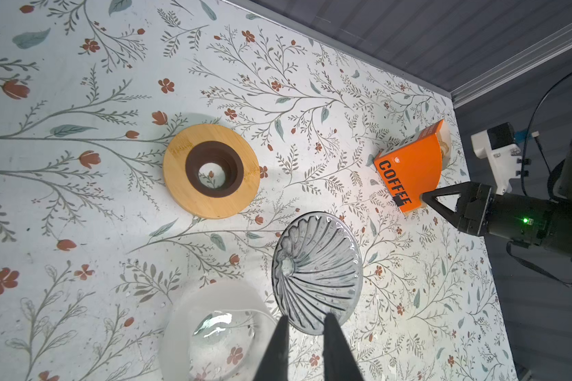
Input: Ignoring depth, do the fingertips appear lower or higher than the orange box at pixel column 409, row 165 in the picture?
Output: lower
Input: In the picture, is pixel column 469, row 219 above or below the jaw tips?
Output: above
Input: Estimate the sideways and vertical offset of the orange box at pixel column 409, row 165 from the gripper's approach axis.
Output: 17.8 cm to the right and 4.2 cm down
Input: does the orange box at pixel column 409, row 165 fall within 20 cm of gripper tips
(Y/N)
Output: N
